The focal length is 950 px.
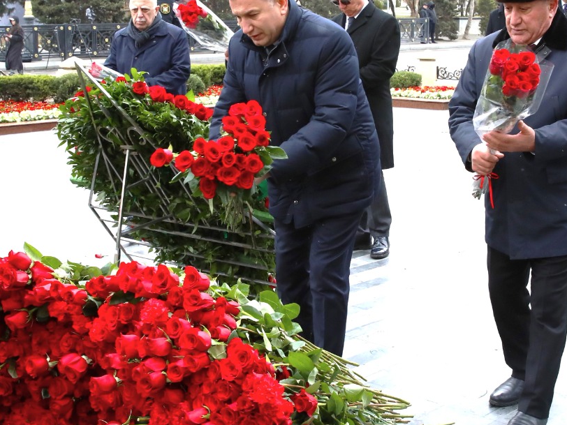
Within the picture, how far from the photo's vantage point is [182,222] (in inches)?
149

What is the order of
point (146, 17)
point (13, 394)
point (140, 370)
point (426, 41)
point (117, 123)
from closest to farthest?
point (140, 370) → point (13, 394) → point (117, 123) → point (146, 17) → point (426, 41)

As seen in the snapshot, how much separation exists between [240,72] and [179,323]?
2.11m

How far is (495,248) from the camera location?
391cm

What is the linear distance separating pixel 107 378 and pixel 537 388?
2.07 metres

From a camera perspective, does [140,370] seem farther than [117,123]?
No

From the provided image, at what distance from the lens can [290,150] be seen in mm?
3823

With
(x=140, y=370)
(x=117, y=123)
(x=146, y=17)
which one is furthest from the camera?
(x=146, y=17)

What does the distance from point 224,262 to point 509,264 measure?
1194 millimetres

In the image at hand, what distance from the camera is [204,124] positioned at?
3.94 metres

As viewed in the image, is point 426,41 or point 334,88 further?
point 426,41

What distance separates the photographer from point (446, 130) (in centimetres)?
1350

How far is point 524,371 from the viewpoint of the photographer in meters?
4.20

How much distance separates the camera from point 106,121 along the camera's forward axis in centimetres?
376

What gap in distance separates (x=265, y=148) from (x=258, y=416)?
158 cm

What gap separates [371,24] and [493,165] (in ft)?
10.7

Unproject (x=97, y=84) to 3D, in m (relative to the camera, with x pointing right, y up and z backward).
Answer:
(-0.66, 0.46, -3.49)

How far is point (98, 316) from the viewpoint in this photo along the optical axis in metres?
2.43

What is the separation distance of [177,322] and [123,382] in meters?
0.20

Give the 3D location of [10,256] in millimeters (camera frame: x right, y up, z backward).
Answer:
(-716, -115, -2626)

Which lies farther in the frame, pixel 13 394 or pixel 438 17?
pixel 438 17

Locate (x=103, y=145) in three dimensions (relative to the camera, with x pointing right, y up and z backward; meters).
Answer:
(-0.71, 0.27, -3.91)

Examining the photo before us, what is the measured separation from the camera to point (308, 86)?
159 inches
